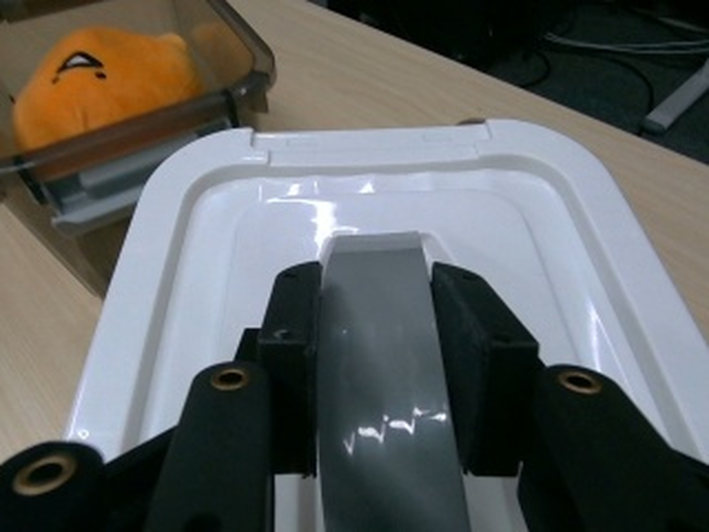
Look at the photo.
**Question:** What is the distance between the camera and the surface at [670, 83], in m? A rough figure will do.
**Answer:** about 1.71 meters

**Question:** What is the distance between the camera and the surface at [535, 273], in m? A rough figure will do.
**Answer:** about 0.16 meters

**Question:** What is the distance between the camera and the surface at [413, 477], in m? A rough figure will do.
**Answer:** about 0.07 meters

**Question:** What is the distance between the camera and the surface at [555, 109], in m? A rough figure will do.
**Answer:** about 0.44 meters

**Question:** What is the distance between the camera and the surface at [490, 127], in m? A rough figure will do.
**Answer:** about 0.19 meters

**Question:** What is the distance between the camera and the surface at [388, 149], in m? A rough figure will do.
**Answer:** about 0.19 meters

